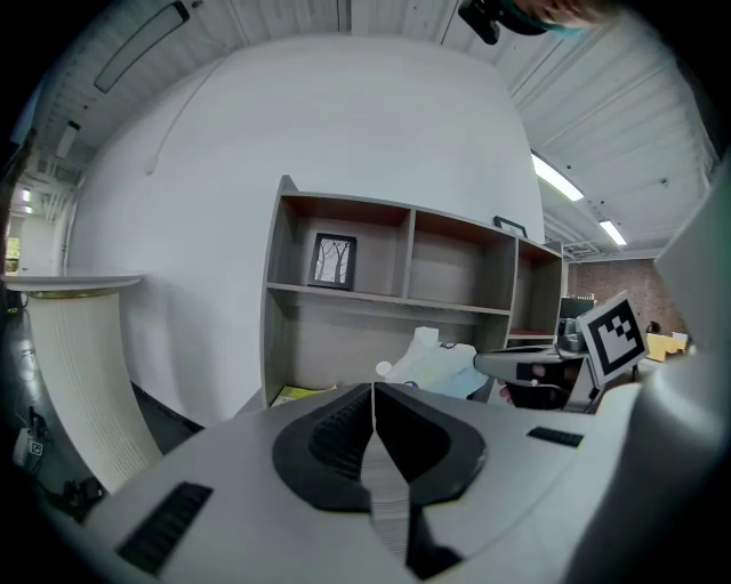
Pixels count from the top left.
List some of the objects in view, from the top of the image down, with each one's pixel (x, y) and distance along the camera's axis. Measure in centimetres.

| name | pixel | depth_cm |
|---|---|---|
| black picture frame | [504, 224] | 49.1 |
| black picture frame | [332, 265] | 45.7 |
| gray wooden shelf | [484, 286] | 49.9 |

